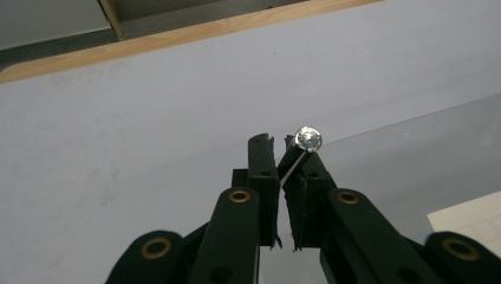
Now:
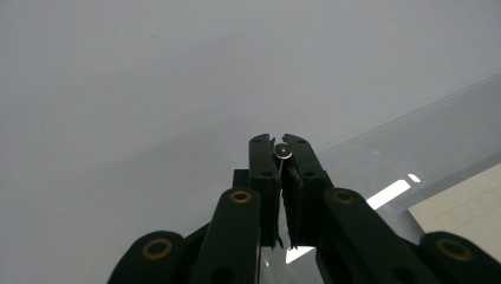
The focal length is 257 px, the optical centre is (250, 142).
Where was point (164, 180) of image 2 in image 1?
[228, 165]
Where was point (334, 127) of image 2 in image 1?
[334, 140]
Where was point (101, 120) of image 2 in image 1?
[190, 129]
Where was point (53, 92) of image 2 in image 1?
[162, 112]
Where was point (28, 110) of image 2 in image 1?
[148, 122]
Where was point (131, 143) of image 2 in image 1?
[208, 143]
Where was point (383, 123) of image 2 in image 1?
[366, 139]
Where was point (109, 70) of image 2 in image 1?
[194, 101]
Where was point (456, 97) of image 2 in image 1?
[417, 126]
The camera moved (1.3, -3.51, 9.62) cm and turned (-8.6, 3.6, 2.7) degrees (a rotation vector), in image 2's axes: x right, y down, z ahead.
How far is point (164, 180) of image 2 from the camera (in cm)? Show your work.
In image 1: (228, 165)
Lens distortion: small
Without the rotation = (228, 165) rotated by (8.6, -3.6, -2.7) degrees = (212, 128)
Parallax in y = 128 - 180 = -52 px
Pixels from centre = 128 - 142 = -14 px
Depth = (focal length * move down - pixels from centre * move ahead) / parallax = (257 * (-3.51) - (-14) * 9.62) / (-52) = (-902.07 - (-134.68)) / (-52) = -767.39 / (-52) = 14.8 cm
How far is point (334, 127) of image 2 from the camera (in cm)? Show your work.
In image 1: (334, 140)
Lens distortion: small
Without the rotation = (334, 140) rotated by (8.6, -3.6, -2.7) degrees = (316, 98)
Parallax in y = 98 - 127 = -29 px
Pixels from centre = 98 - 142 = -44 px
Depth = (focal length * move down - pixels from centre * move ahead) / parallax = (257 * (-3.51) - (-44) * 9.62) / (-29) = (-902.07 - (-423.28)) / (-29) = -478.79 / (-29) = 16.5 cm
